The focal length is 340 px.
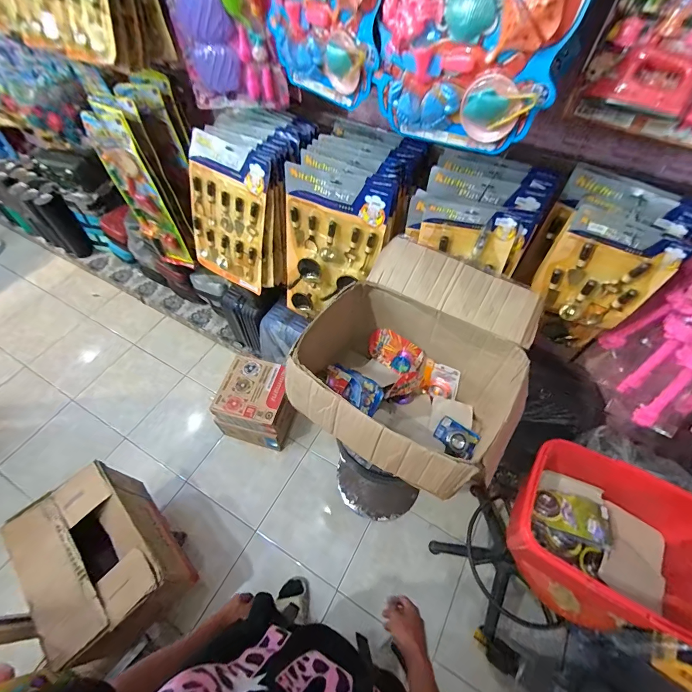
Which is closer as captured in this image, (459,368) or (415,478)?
(415,478)

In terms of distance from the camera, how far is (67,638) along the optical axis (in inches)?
35.82

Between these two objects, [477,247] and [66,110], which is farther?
[66,110]

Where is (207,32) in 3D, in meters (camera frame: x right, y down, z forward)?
(-0.314, -0.709, 0.781)

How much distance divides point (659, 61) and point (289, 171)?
715mm

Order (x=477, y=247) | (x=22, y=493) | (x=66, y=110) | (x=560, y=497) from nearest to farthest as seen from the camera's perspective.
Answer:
(x=477, y=247), (x=560, y=497), (x=66, y=110), (x=22, y=493)

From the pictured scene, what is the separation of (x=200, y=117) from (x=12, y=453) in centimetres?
179.5

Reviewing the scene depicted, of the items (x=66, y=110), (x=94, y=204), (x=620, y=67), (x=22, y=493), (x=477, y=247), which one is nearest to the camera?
(x=620, y=67)

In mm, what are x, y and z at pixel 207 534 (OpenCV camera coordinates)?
(-603, 822, 1504)

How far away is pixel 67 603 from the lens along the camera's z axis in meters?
0.958

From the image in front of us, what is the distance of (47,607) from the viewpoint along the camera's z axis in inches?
37.66

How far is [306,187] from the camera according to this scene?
889 millimetres

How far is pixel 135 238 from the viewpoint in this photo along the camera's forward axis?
6.020ft

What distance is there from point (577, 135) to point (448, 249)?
412 mm

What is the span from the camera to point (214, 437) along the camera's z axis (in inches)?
68.54

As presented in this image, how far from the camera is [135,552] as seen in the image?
3.381 ft

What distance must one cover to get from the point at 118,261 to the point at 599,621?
2909 mm

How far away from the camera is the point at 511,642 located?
4.098 feet

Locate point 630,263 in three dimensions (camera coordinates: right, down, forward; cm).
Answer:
(59.8, -17.4, 72.4)

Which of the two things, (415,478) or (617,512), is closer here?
(415,478)

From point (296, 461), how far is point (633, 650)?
1288 millimetres

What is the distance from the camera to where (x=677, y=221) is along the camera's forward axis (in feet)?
2.292

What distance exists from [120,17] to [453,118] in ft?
2.429
